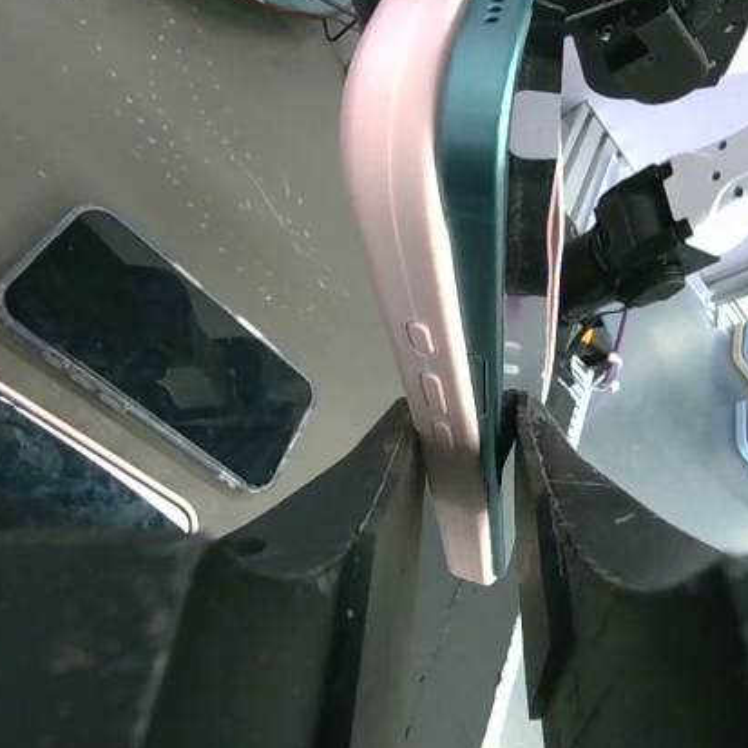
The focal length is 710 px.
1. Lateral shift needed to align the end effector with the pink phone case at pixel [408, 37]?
0.007 meters to the left
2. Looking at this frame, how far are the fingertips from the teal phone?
Approx. 0.073 meters
